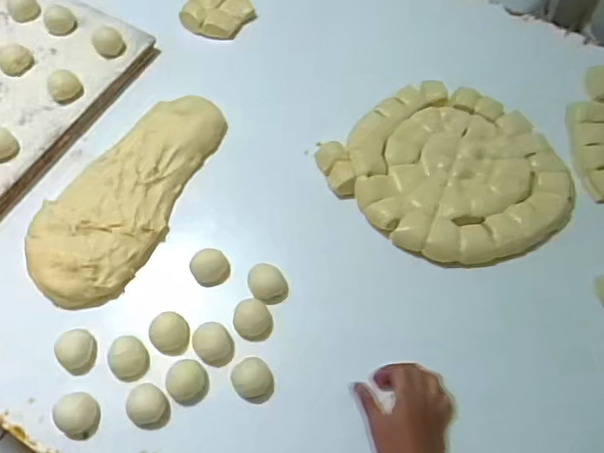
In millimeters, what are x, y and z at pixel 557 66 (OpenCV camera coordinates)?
(435, -273, 894)

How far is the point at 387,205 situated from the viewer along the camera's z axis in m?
0.755

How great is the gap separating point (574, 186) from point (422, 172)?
22.8 cm

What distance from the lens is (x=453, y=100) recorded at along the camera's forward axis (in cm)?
85.6

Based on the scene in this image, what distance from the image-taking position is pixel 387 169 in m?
0.789

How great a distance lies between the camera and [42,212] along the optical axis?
0.730 meters

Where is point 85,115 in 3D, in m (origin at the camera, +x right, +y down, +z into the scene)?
(-0.345, -0.177, 0.828)

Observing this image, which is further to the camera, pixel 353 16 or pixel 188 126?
pixel 353 16

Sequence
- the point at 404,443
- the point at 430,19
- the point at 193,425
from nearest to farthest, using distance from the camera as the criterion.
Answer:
1. the point at 404,443
2. the point at 193,425
3. the point at 430,19

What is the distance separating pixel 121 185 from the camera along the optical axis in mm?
751

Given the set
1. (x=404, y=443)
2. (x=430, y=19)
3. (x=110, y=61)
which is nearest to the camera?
(x=404, y=443)

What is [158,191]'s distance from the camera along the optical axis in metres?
0.762

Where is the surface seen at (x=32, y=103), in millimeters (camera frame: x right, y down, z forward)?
(-428, -195, 823)

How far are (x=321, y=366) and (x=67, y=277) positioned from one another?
0.355 m

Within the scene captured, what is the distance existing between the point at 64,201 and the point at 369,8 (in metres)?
0.735

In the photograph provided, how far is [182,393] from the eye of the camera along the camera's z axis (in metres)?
0.662

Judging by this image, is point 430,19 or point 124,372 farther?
point 430,19

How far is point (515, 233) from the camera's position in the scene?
737 millimetres

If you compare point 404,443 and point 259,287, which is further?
point 259,287

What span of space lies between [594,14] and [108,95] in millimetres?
1687

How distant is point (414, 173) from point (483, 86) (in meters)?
0.343

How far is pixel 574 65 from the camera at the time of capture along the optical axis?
34.75 inches

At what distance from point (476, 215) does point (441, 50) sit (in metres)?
0.448
